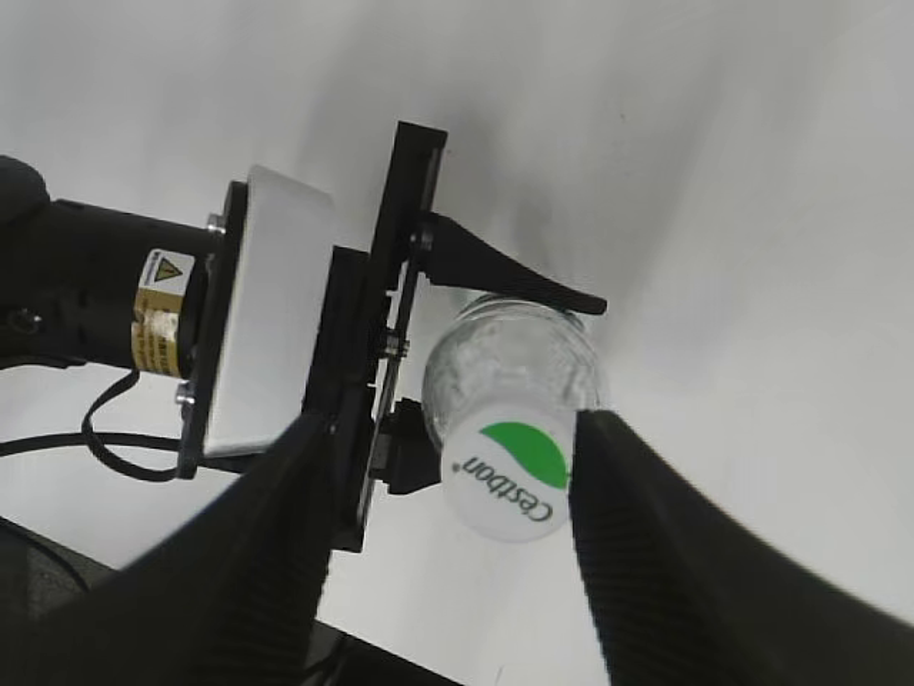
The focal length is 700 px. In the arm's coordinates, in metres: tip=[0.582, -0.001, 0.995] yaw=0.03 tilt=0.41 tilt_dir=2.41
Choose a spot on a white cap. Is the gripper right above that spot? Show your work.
White cap: pixel (506, 456)
Where the gripper would land: (501, 407)
Gap right in the image ~ 0.001 m
Gap up in the image ~ -0.011 m
Image right, in the arm's axes = (cos(yaw), sin(yaw)) = (cos(0.03), sin(0.03)) = (1.000, 0.030)
Image up, in the arm's axes = (-sin(yaw), cos(yaw)) = (-0.030, 1.000)
Move = gap right * image right + gap up * image up = 0.001 * (1.000, 0.030) + (-0.011) * (-0.030, 1.000) = (0.001, -0.011) m
Goal = tip + move = (0.582, -0.001) + (0.001, -0.011) = (0.583, -0.012) m
Length of the move = sqrt(0.001**2 + (-0.011)**2) = 0.011 m
Lined up (within 0.02 m)? 0.011 < 0.02, so yes
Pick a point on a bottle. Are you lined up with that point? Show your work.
Bottle: pixel (511, 370)
Where the gripper would land: (501, 407)
Gap right in the image ~ -0.009 m
Gap up in the image ~ -0.005 m (measured in the arm's xy plane; from this camera angle, the point appears above the landing spot)
Image right, in the arm's axes = (cos(yaw), sin(yaw)) = (cos(0.03), sin(0.03)) = (1.000, 0.030)
Image up, in the arm's axes = (-sin(yaw), cos(yaw)) = (-0.030, 1.000)
Move = gap right * image right + gap up * image up = -0.009 * (1.000, 0.030) + (-0.005) * (-0.030, 1.000) = (-0.009, -0.005) m
Goal = tip + move = (0.582, -0.001) + (-0.009, -0.005) = (0.573, -0.006) m
Length of the move = sqrt((-0.009)**2 + (-0.005)**2) = 0.010 m
Lined up (within 0.02 m)? 0.010 < 0.02, so yes
